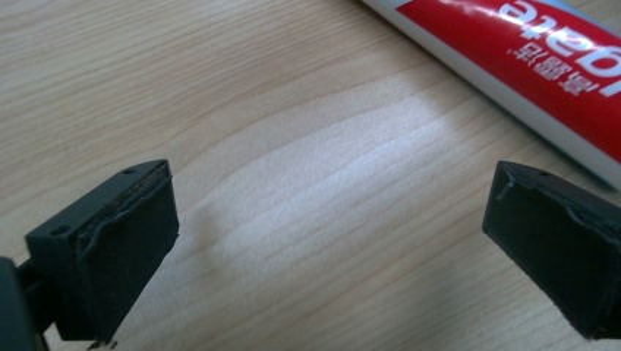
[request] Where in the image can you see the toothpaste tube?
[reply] <514, 50>
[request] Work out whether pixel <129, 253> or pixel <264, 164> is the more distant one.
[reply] Pixel <264, 164>
